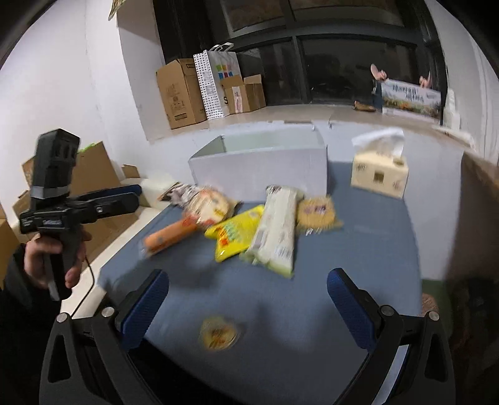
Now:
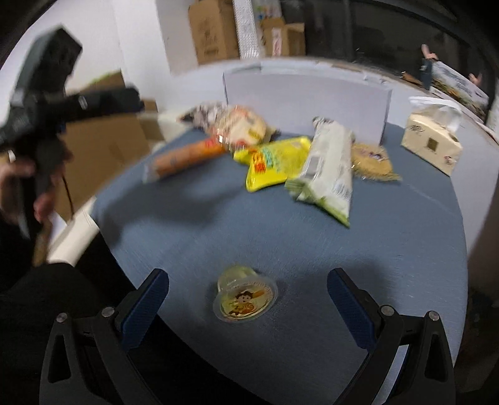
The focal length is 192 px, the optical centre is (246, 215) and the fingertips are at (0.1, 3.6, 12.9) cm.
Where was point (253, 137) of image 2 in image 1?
[218, 215]
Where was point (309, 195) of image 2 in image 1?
[258, 261]
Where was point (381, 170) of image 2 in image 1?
[324, 223]
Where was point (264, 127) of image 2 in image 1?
[227, 204]
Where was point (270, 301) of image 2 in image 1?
[234, 337]
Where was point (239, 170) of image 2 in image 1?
[210, 245]
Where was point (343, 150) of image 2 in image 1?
[286, 217]
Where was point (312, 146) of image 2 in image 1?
[260, 218]
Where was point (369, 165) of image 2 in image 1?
[313, 220]
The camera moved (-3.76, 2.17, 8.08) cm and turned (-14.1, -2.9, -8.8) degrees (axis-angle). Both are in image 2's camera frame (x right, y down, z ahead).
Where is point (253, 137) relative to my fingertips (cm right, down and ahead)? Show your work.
Match in image 1: (218, 215)
Lens distortion: too large to triangulate
Estimated depth ~ 26.8 cm
Right of the camera ~ 1.0 cm
Down from the camera ~ -11.5 cm
Offset = (right, down, depth) - fingertips = (1.0, -11.5, 26.8) - (0.1, 3.6, 12.9) = (0.9, -15.1, 13.9) cm
Is that point where the fingertips would close? no
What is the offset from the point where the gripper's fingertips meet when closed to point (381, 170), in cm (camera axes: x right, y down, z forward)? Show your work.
Match in image 1: (324, 223)
Lens distortion: too large to triangulate
Estimated depth ~ 20.8 cm
Right of the camera ~ 18.3 cm
Down from the camera ~ -6.0 cm
Offset = (right, down, depth) - fingertips = (18.3, -6.0, 20.8) - (0.1, 3.6, 12.9) = (18.2, -9.6, 7.9) cm
Is that point where the fingertips would close? no
